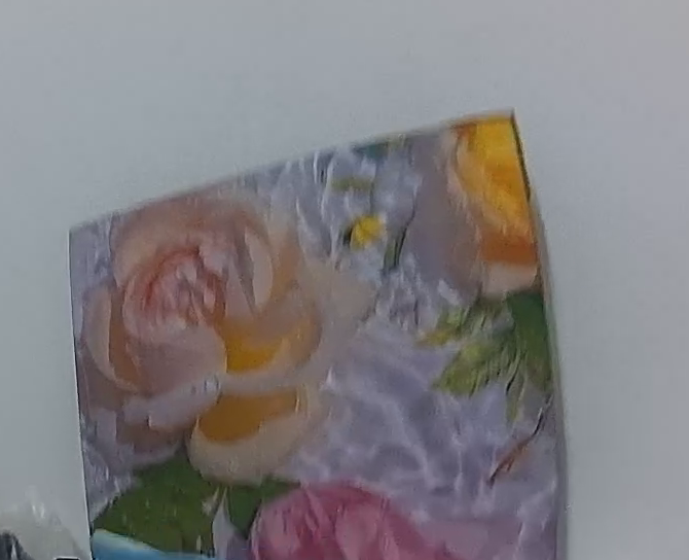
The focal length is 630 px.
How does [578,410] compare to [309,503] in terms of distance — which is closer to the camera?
[309,503]

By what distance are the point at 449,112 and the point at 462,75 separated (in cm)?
2.4

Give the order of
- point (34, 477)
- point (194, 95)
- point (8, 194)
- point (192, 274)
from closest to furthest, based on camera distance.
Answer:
point (192, 274) < point (194, 95) < point (8, 194) < point (34, 477)

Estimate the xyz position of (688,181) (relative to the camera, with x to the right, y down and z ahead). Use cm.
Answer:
(20.7, -6.7, 33.5)

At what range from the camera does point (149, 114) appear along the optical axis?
1.337ft

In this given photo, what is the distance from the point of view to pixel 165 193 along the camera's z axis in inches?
16.15

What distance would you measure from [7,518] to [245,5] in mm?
478

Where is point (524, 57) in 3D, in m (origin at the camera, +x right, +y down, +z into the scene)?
(0.110, -0.133, 0.349)

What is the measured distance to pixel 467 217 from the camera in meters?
0.313

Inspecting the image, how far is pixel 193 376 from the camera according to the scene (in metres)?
0.357

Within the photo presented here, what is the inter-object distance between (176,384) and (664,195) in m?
0.315

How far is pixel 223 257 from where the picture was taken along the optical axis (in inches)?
14.19

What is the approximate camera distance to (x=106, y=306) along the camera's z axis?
389 millimetres

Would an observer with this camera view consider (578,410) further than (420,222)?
Yes

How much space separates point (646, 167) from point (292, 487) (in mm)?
276

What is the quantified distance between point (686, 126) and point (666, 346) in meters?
0.130

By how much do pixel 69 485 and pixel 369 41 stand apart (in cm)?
41.6

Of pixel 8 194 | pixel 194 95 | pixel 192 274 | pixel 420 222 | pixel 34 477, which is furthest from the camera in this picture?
pixel 34 477

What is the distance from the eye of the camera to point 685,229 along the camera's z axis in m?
0.339

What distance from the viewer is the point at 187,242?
1.218 feet

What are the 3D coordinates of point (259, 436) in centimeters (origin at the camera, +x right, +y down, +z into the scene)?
(-4.6, 8.6, 33.8)

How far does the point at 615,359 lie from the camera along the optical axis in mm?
360

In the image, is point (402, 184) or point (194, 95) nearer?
point (402, 184)
